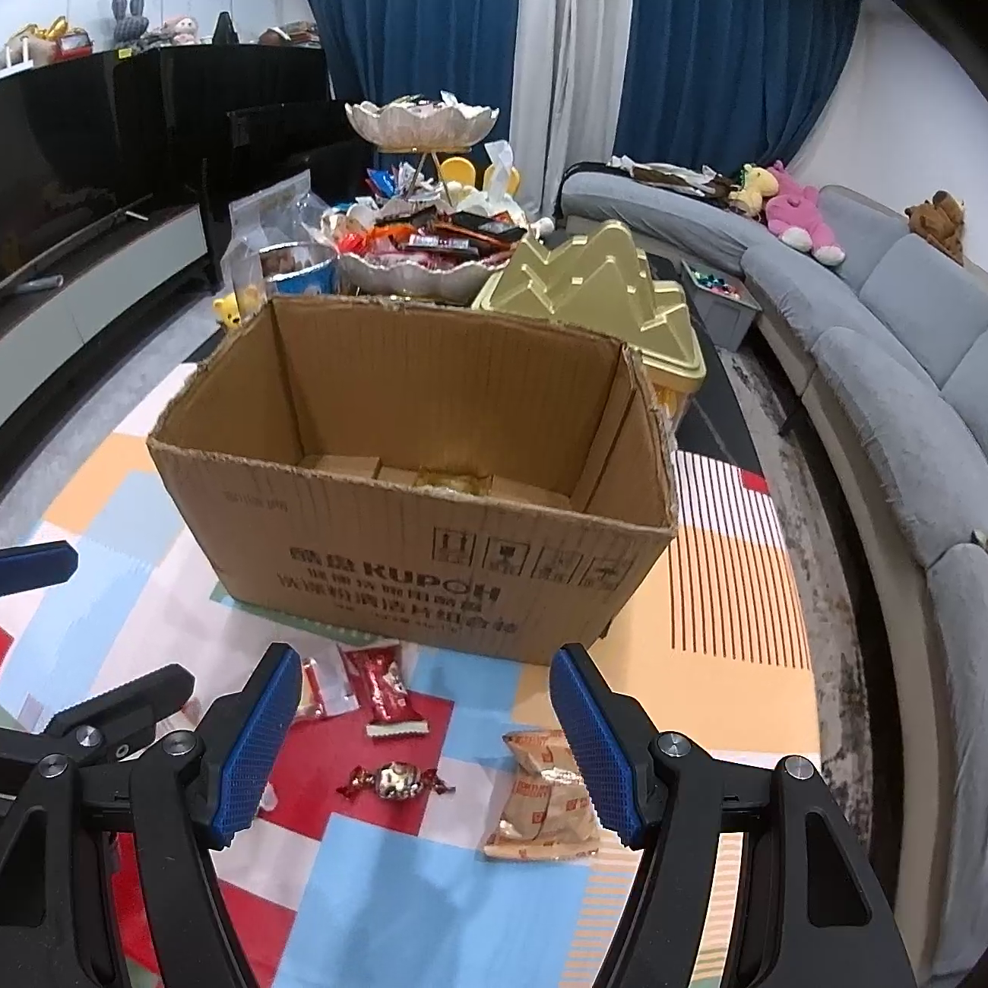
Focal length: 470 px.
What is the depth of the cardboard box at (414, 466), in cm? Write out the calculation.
Actual size ≈ 20.0 cm
Edges: (386, 634), (441, 308)
Size in pixels = √((441 − 386)² + (634 − 308)²) = 331 px
Distance = focal length × actual size / size in pixels = 470 × 20.0 / 331 = 28.4 cm
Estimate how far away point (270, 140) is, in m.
1.320
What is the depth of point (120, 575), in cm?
31.5
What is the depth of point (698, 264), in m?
1.407
